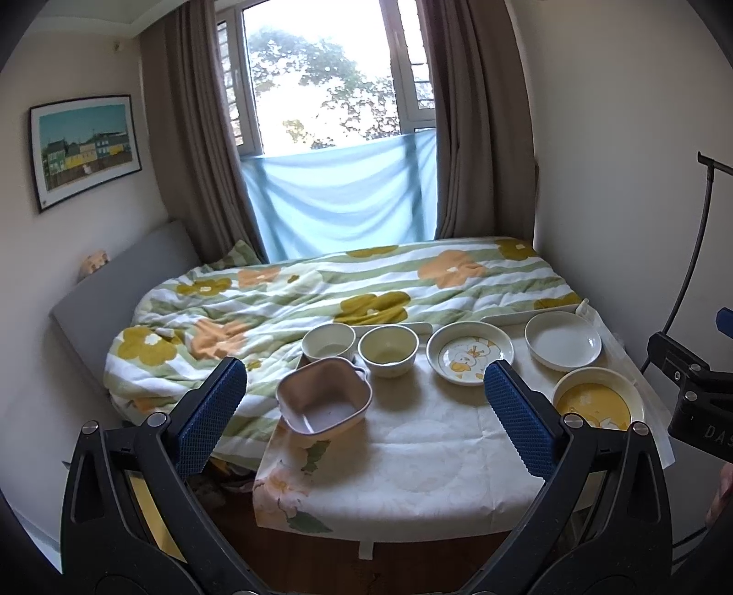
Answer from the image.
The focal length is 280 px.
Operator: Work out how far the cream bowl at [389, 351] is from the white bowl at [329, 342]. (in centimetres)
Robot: about 13.4 centimetres
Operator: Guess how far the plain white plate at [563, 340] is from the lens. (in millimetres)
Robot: about 502 millimetres
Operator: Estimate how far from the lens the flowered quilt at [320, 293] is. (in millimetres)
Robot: about 1190 millimetres
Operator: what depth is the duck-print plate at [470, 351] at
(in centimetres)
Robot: about 54.0 centimetres
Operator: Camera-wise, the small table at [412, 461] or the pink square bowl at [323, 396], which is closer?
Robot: the small table
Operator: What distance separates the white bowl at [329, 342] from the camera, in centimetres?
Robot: about 60.1 centimetres
